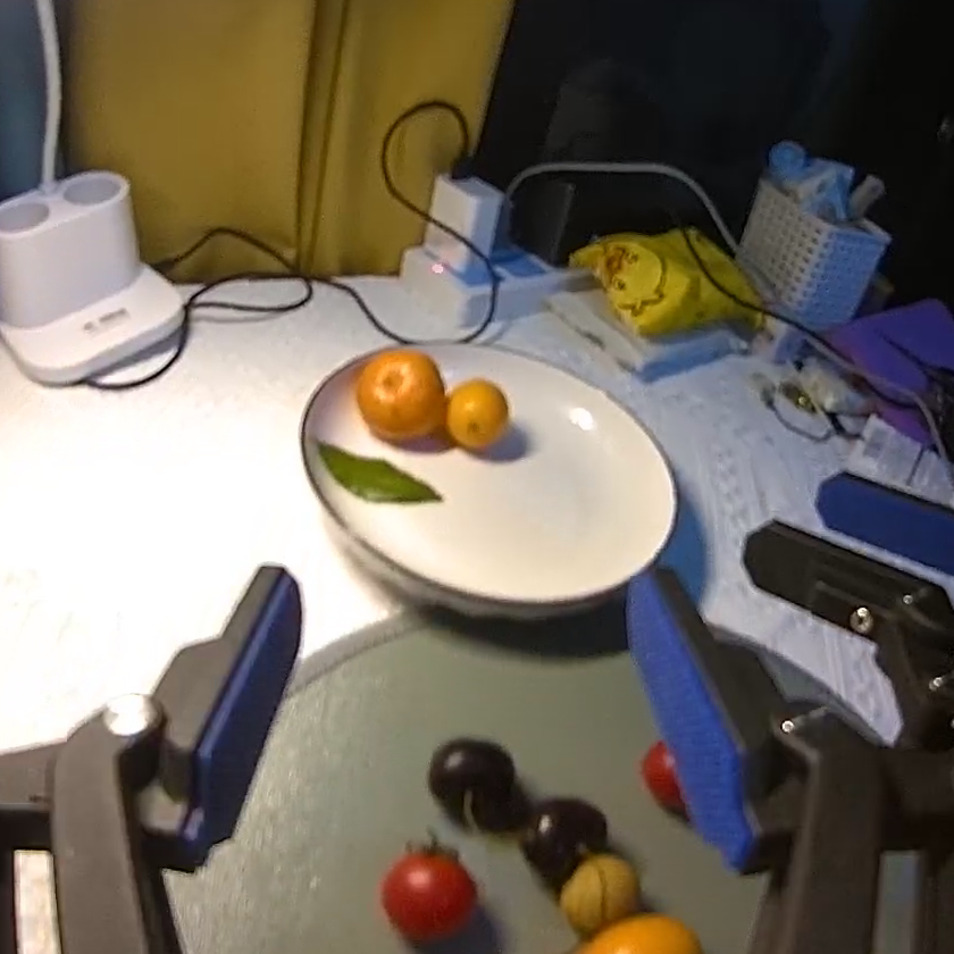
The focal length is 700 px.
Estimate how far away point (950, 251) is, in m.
0.911
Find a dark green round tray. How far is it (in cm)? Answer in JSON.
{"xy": [343, 813], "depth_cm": 19.4}
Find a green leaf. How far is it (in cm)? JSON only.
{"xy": [377, 476], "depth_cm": 32.1}
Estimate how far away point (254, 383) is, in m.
0.366
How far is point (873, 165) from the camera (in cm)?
84.7
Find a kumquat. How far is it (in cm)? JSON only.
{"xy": [476, 413], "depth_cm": 33.3}
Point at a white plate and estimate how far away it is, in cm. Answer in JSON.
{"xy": [559, 518], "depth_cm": 32.6}
